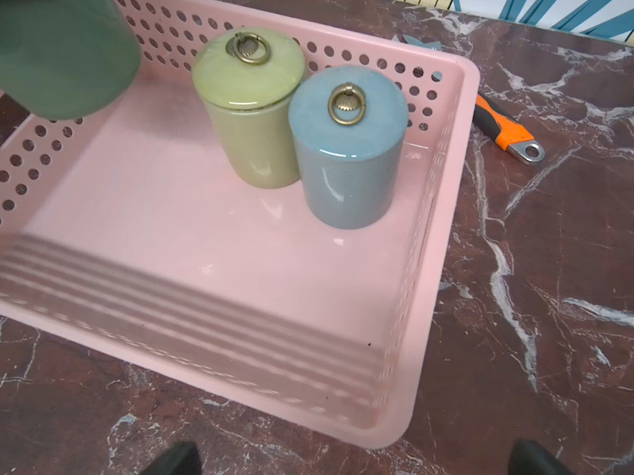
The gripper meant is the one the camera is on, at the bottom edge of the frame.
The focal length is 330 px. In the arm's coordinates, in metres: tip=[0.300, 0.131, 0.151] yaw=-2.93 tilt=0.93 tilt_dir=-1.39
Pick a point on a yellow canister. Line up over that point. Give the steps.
Yellow canister: at (247, 113)
Spot straight below the gripper: (347, 452)
Error right in the picture ≈ -0.073 m
Error up in the picture ≈ 0.190 m
Picture right, in the arm's axes = (cos(yaw), sin(yaw)) = (cos(-2.93), sin(-2.93)) = (-0.978, -0.210)
Picture up, in the arm's axes = (-sin(yaw), cos(yaw)) = (0.210, -0.978)
Move = error right × picture right + error up × picture up = -0.073 × (-0.978, -0.210) + 0.190 × (0.210, -0.978) = (0.111, -0.170) m
Goal = tip + move = (0.300, 0.131) + (0.111, -0.170) = (0.411, -0.039) m
Length of the move = √(0.111² + (-0.170)²) = 0.203 m
Lined up before the move (within 0.02 m)? 0.203 ≥ 0.02, so no
